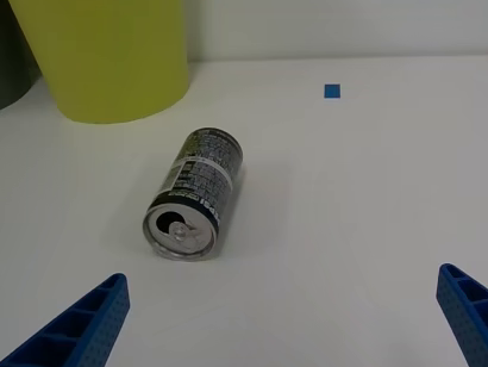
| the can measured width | 4.9 centimeters |
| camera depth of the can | 31.8 centimeters |
